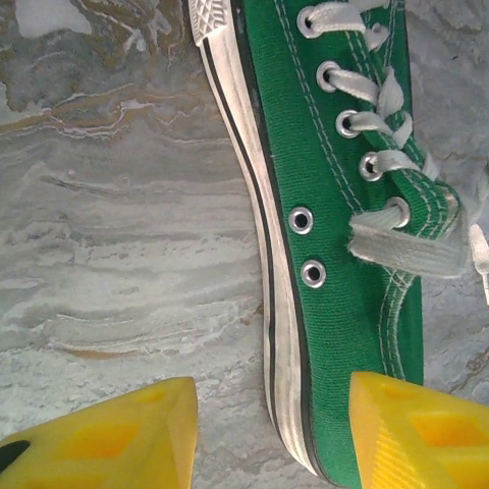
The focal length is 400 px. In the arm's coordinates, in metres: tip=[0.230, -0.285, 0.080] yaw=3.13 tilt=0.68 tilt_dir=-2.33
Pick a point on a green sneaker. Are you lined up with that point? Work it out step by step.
Green sneaker: at (340, 256)
Spot straight below the gripper: (186, 343)
Gap right in the picture ~ 0.037 m
Gap up in the picture ~ 0.032 m
Picture right, in the arm's axes = (cos(yaw), sin(yaw)) = (cos(3.13), sin(3.13)) = (-1.000, 0.012)
Picture up, in the arm's axes = (-sin(yaw), cos(yaw)) = (-0.012, -1.000)
Move = gap right * picture right + gap up * picture up = 0.037 * (-1.000, 0.012) + 0.032 * (-0.012, -1.000) = (-0.037, -0.032) m
Target = tip + move = (0.230, -0.285) + (-0.037, -0.032) = (0.193, -0.317) m
Length of the move = sqrt((-0.037)**2 + (-0.032)**2) = 0.049 m
Lined up (within 0.02 m)? 0.049 >= 0.02, so no
